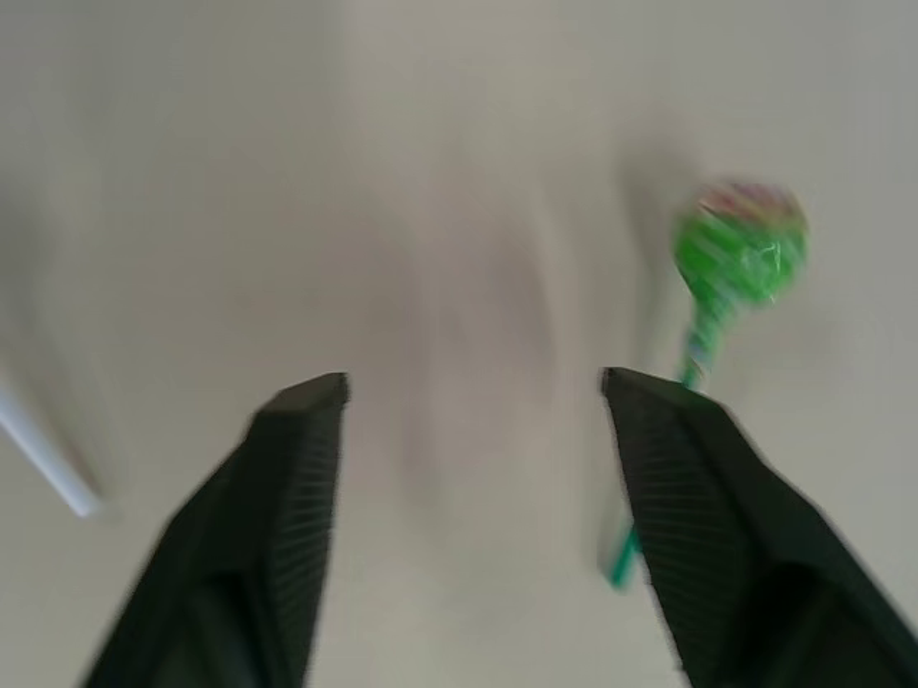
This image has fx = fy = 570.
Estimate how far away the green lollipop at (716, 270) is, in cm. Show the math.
Physical size ≈ 2.1 cm
Endpoints: (677, 235), (756, 306)
Size in the image = √((756 − 677)² + (306 − 235)²) = 106 px
Distance = focal length × physical size ÷ size in the image = 570 × 2.1 ÷ 106 = 11.3 cm
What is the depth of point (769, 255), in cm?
10.8
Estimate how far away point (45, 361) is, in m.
0.11
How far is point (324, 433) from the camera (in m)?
0.08
